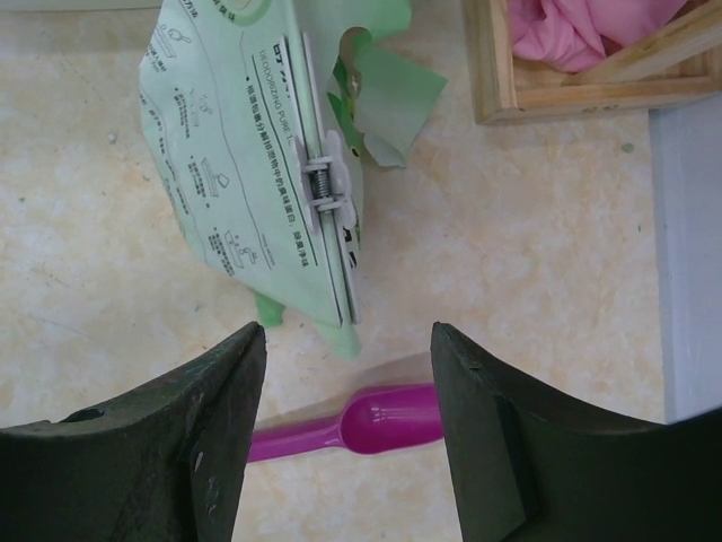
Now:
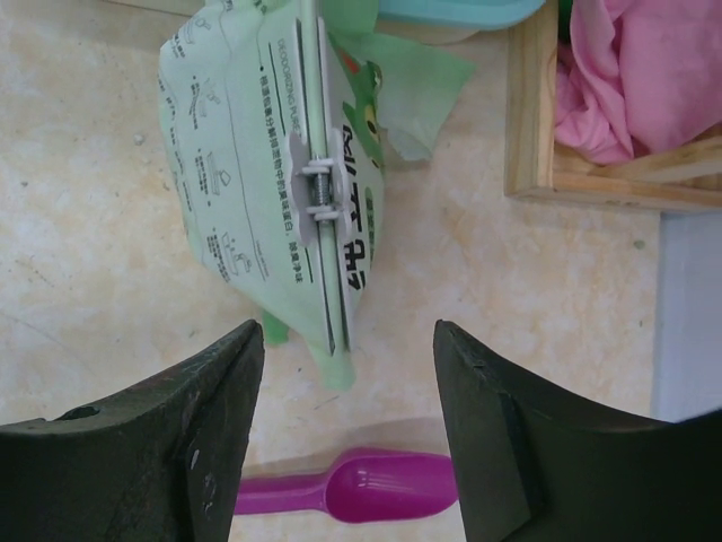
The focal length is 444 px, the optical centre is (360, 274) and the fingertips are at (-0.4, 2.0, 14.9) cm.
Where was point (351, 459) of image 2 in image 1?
[361, 397]
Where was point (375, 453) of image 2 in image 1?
[384, 389]
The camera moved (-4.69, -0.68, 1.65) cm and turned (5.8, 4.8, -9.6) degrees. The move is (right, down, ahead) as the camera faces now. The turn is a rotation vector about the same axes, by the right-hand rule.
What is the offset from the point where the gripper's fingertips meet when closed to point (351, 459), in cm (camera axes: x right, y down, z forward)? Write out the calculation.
Match in image 1: (361, 397)
Lens distortion: small
Without the rotation = (361, 397) rotated by (-5.8, -4.8, 9.6) degrees = (298, 443)
Disparity in x = 298 - 351 = -53 px
Pixels from centre = 298 - 360 = -62 px
Depth = (focal length * move right - pixels from centre * move ahead) / disparity = (444 * (-4.69) - (-62) * 1.65) / (-53) = (-2082.36 - (-102.3)) / (-53) = -1980.06 / (-53) = 37.4 cm
Right of the camera = (x - centre x) * depth / focal length = (351 - 360) * 37.4 / 444 = -0.8 cm
Down from the camera = (y - centre y) * depth / focal length = (459 - 274) * 37.4 / 444 = 15.6 cm
Offset = (right, down, depth) - fingertips = (-0.8, 15.6, 37.4) - (-0.4, 2.0, 14.9) = (-0.4, 13.6, 22.5) cm
If I closed now, would that point be between the fingertips? no
